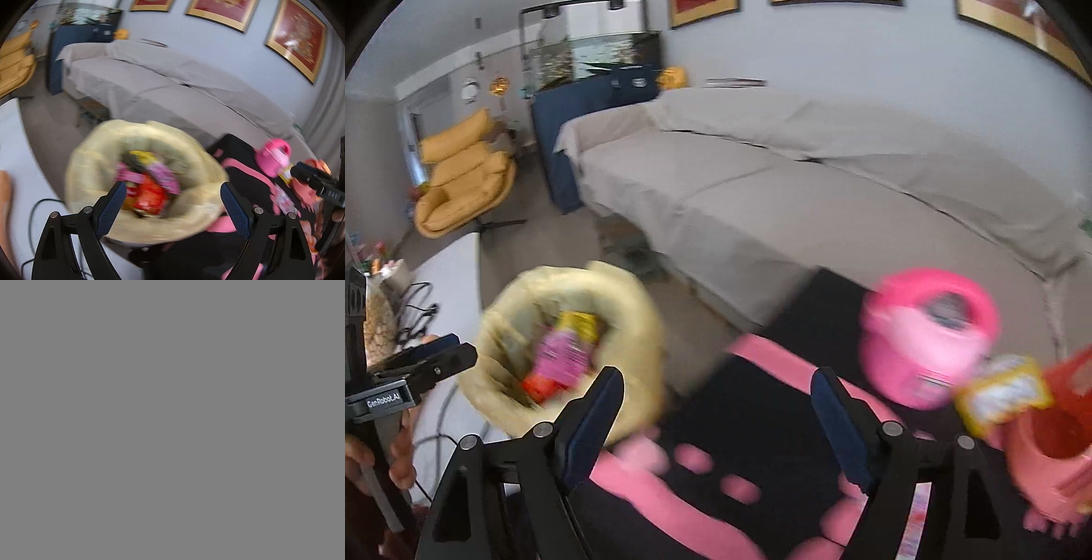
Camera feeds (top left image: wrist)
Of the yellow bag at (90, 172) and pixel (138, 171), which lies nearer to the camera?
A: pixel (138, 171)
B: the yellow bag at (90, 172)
B: the yellow bag at (90, 172)

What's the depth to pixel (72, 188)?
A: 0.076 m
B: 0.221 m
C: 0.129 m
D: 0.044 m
C: 0.129 m

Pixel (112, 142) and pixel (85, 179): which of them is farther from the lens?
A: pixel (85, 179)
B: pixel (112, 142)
B: pixel (112, 142)

